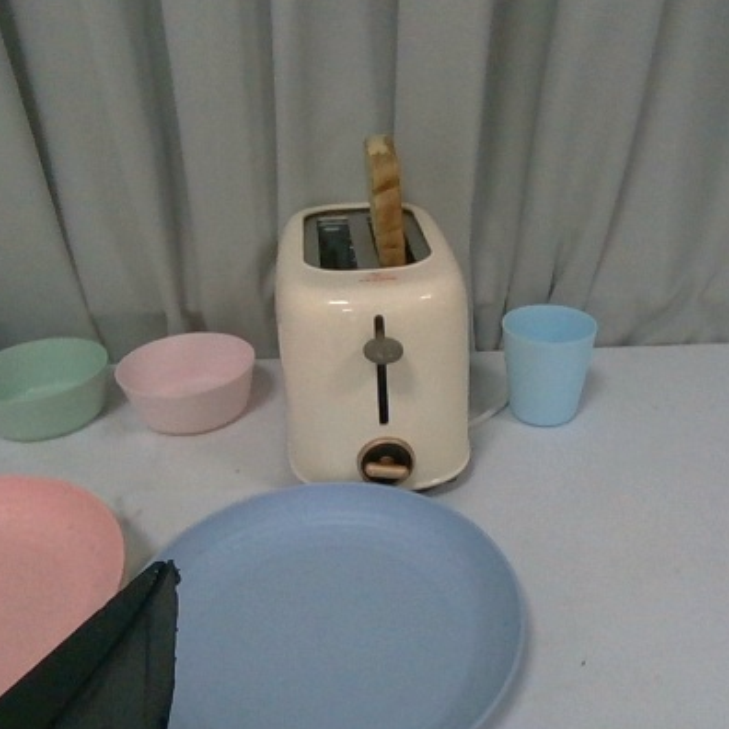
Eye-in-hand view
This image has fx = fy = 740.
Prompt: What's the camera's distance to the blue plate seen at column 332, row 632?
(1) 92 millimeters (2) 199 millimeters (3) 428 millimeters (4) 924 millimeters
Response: (3)

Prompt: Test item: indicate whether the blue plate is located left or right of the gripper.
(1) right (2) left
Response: (2)

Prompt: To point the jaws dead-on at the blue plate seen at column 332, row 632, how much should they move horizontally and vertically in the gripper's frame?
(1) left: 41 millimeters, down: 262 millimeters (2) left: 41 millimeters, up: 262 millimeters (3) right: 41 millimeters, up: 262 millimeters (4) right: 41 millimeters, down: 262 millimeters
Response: (1)

